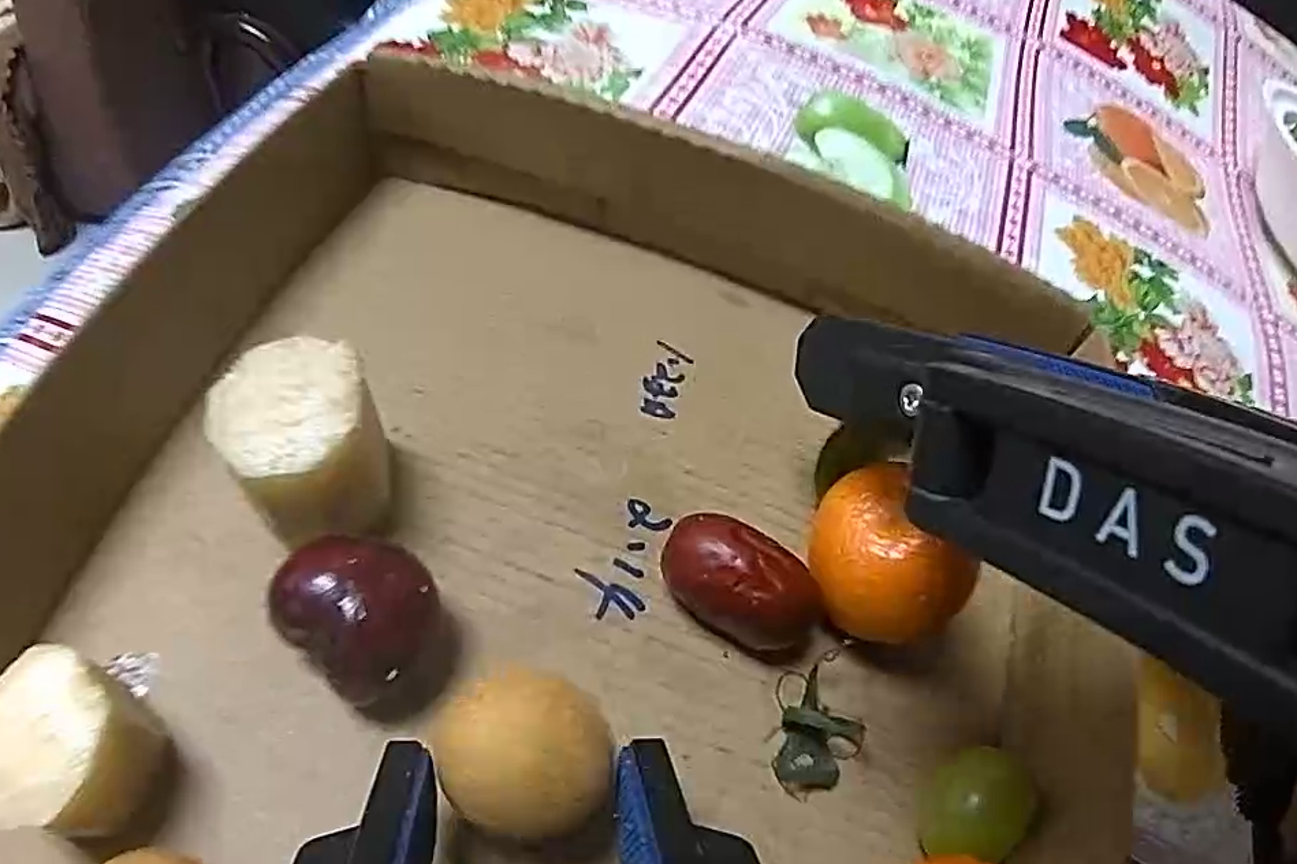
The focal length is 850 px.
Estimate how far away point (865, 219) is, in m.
0.178
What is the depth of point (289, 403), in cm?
14.1
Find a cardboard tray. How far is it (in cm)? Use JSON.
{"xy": [634, 149], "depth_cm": 18.9}
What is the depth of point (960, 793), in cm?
13.2
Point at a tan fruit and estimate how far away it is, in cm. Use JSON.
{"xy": [524, 752], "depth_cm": 11.0}
